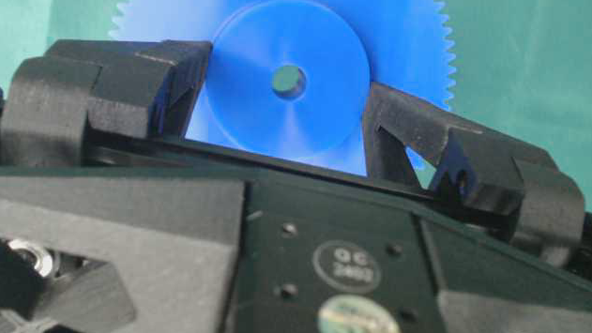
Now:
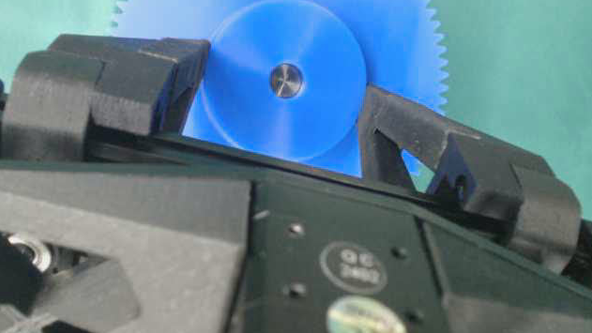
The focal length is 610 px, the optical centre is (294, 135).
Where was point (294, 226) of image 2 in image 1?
moved
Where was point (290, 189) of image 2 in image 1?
moved
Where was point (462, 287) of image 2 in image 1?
on the gripper
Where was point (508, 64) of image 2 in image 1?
hidden
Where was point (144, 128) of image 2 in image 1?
moved
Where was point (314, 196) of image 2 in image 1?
moved
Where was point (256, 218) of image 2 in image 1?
moved
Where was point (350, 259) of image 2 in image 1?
moved
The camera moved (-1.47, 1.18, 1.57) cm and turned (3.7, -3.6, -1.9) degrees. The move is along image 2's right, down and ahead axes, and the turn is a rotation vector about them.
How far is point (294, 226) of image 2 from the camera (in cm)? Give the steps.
Same point in image 1: it moved, so can't triangulate
Depth ≈ 9.1 cm
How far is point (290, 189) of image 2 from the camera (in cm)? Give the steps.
Same point in image 1: it moved, so can't triangulate
Depth ≈ 10.0 cm
